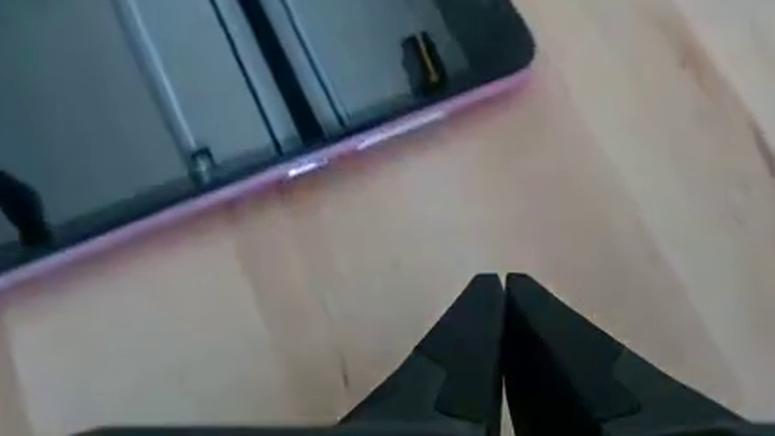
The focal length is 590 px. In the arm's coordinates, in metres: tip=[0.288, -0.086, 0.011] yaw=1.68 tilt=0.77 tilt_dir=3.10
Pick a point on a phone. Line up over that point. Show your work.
Phone: pixel (146, 89)
Going straight down, the gripper lands at: (478, 326)
Gap right in the picture ≈ -0.081 m
Gap up in the picture ≈ 0.052 m
Picture right, in the arm's axes = (cos(yaw), sin(yaw)) = (cos(1.68), sin(1.68)) = (-0.109, 0.994)
Picture up, in the arm's axes = (-sin(yaw), cos(yaw)) = (-0.994, -0.109)
Move = gap right × picture right + gap up × picture up = -0.081 × (-0.109, 0.994) + 0.052 × (-0.994, -0.109) = (-0.043, -0.086) m
New position = tip + move = (0.288, -0.086) + (-0.043, -0.086) = (0.245, -0.172) m
Distance to move = √((-0.043)² + (-0.086)²) = 0.096 m
Lined up before moving (within 0.02 m)? 0.096 ≥ 0.02, so no
